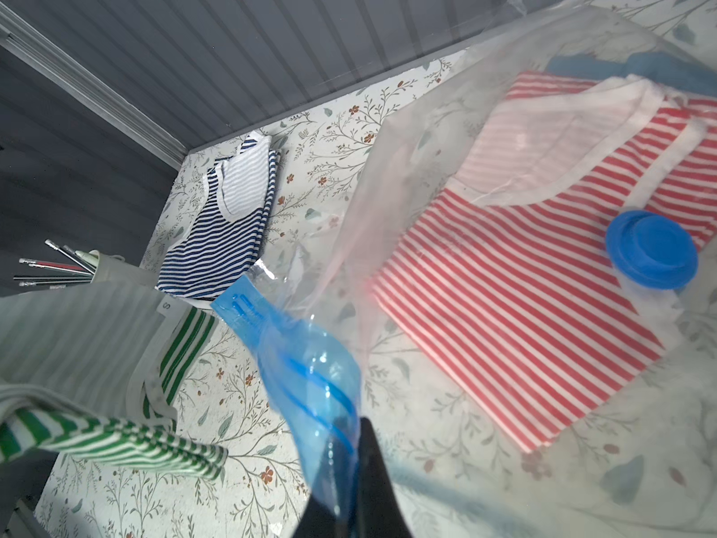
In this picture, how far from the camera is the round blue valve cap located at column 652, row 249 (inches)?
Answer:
About 7.8 inches.
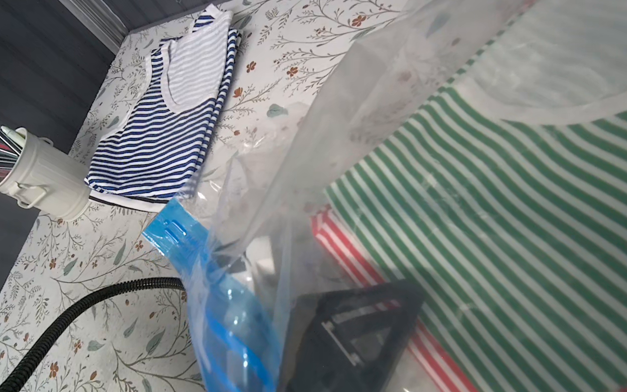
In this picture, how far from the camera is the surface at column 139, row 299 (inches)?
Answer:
About 14.4 inches.
